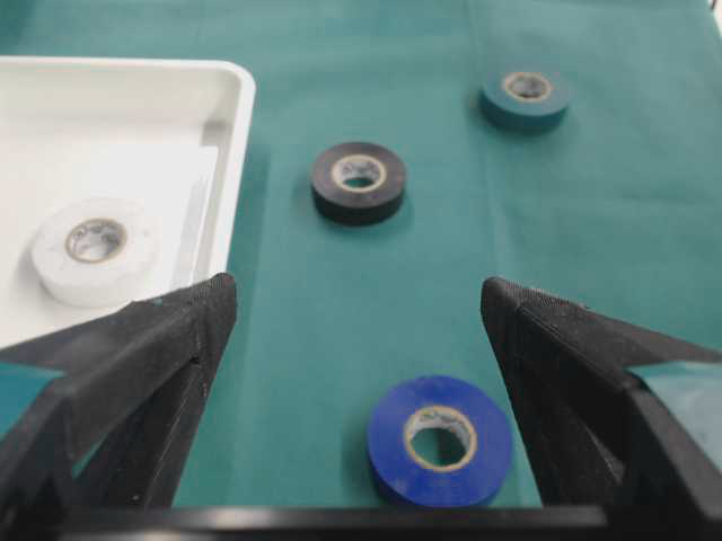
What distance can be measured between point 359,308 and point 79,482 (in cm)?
35.4

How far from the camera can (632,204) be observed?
1.675 ft

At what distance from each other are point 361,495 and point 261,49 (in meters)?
0.408

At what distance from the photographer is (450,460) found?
0.379 metres

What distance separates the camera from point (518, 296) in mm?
144

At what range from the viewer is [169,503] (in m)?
0.128

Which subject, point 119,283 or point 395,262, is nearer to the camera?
point 119,283

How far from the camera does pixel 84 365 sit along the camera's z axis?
101 mm

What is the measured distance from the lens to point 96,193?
501 mm

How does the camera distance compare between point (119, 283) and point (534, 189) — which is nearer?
point (119, 283)

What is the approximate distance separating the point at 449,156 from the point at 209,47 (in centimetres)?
23.9

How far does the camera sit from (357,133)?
553mm

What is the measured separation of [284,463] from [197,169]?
0.780ft

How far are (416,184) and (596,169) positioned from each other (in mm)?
136

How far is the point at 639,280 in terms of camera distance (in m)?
0.464

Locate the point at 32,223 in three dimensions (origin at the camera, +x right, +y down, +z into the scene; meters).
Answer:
(-0.213, -0.028, 0.481)

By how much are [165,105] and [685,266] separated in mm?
391

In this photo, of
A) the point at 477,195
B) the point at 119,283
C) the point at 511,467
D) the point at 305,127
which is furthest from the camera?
the point at 305,127

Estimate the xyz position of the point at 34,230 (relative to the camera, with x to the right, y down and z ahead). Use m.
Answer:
(-0.210, -0.023, 0.477)

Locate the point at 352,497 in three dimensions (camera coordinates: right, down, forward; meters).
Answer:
(0.001, 0.119, 0.366)

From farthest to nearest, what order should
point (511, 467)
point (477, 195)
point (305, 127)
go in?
1. point (305, 127)
2. point (477, 195)
3. point (511, 467)

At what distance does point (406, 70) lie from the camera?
1.994ft
